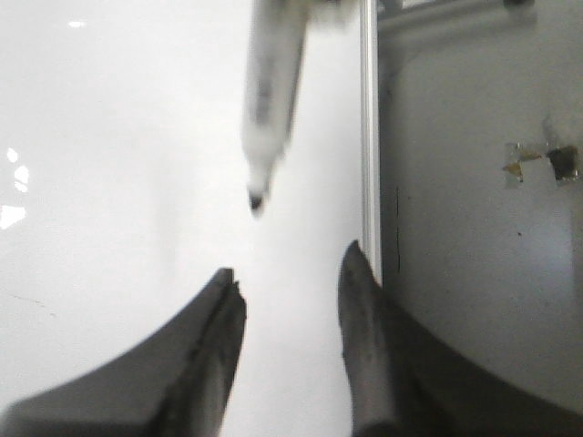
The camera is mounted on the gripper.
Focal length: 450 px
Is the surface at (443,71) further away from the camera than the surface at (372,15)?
yes
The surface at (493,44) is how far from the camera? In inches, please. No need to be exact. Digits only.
41
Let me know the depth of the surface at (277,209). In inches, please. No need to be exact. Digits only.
13
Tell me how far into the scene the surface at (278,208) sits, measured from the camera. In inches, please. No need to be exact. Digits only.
13
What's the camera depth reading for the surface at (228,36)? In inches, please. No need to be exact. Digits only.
13
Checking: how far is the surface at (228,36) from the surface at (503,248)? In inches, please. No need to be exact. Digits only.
33
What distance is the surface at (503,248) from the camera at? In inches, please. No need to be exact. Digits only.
38
